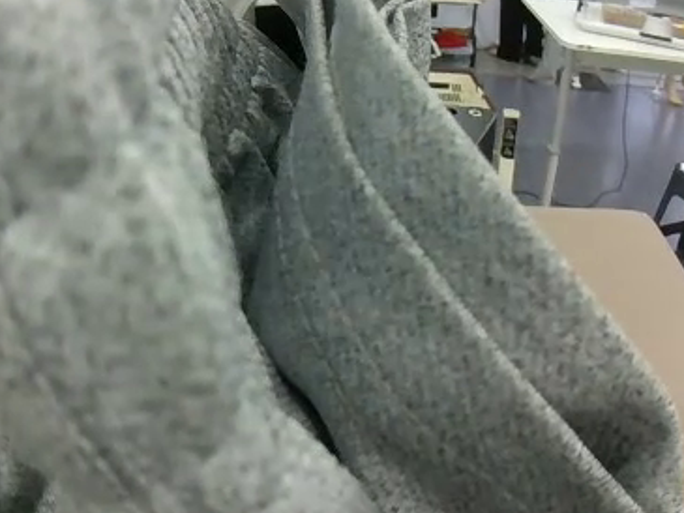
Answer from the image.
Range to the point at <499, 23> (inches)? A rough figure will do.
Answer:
165 in
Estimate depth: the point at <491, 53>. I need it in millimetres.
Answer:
4283 mm
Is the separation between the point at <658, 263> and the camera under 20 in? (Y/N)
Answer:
N
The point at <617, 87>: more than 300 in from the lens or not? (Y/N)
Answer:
N
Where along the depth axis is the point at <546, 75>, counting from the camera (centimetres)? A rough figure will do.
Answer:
395 cm
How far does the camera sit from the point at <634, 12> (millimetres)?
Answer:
1715 mm
